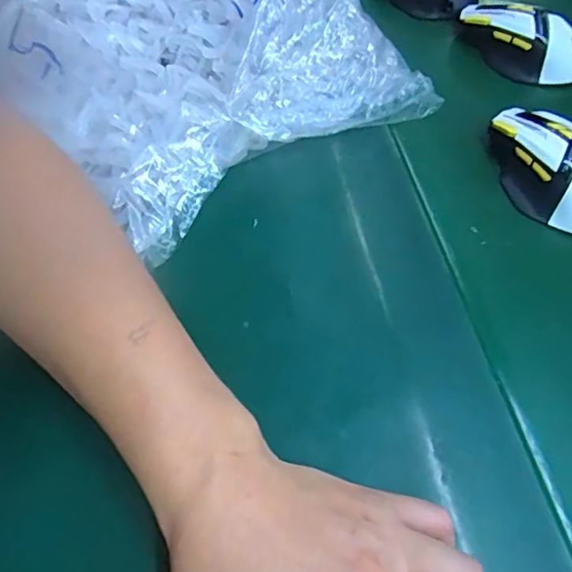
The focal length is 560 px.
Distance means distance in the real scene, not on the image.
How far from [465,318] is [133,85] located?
0.309 meters

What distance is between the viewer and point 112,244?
0.304m

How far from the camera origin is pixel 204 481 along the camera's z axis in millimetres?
251

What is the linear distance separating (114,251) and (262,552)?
0.541 feet

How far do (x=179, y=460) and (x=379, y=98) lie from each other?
31.2 centimetres

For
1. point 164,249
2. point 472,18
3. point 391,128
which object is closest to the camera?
point 164,249

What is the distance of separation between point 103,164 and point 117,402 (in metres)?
0.191

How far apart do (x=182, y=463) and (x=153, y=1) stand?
404 millimetres

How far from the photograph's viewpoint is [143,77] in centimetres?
44.0

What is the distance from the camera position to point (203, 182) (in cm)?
38.7

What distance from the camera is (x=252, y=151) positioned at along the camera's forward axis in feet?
1.365

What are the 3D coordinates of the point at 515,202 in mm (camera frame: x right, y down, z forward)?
(168, -62, 397)

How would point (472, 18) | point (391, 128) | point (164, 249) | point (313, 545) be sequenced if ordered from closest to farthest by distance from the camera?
point (313, 545), point (164, 249), point (391, 128), point (472, 18)

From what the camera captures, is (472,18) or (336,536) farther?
(472,18)

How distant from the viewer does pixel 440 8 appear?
0.507m

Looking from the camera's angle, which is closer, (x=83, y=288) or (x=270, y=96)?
(x=83, y=288)

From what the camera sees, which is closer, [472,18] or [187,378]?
[187,378]

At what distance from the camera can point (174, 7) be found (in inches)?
18.96

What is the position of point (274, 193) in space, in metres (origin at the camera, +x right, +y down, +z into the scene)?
(-0.008, -0.068, 0.403)

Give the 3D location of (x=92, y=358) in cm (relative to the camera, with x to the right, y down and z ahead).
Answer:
(-9.3, 3.4, 27.8)

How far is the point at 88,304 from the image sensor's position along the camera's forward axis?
278mm

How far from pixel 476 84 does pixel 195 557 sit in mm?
429

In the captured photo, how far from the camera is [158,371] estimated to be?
26.8 centimetres
